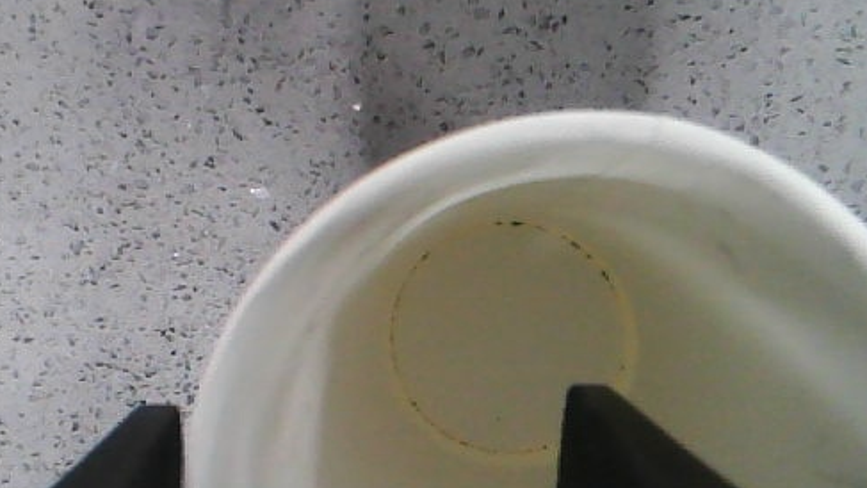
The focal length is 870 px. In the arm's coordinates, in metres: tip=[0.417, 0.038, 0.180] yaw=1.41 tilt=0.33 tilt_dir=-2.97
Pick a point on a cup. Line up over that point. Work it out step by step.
Cup: at (374, 430)
Going straight down, the gripper lands at: (405, 319)
Gap right in the picture ≈ -0.006 m
Gap up in the picture ≈ -0.021 m
Picture right, in the arm's axes = (cos(yaw), sin(yaw)) = (cos(1.41), sin(1.41)) = (0.160, 0.987)
Picture up, in the arm's axes = (-sin(yaw), cos(yaw)) = (-0.987, 0.160)
Move = gap right × picture right + gap up × picture up = -0.006 × (0.160, 0.987) + (-0.021) × (-0.987, 0.160) = (0.020, -0.009) m
Goal = tip + move = (0.417, 0.038) + (0.020, -0.009) = (0.437, 0.029) m
Length of the move = √(0.020² + (-0.009)²) = 0.022 m
Already lined up (within 0.02 m)? 0.022 ≥ 0.02, so no
